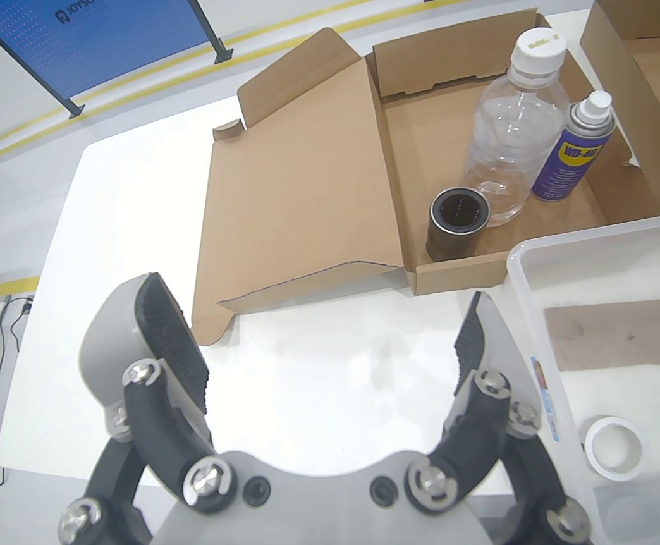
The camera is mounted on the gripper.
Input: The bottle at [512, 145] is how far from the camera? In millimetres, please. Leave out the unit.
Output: 225
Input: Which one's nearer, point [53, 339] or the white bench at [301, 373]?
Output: white bench at [301, 373]
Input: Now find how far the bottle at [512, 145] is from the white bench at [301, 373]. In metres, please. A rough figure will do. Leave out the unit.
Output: 0.28
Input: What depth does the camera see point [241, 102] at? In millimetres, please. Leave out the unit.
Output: 449
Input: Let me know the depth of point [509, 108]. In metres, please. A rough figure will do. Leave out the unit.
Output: 0.21
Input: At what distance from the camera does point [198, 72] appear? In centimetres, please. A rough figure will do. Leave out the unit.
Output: 219
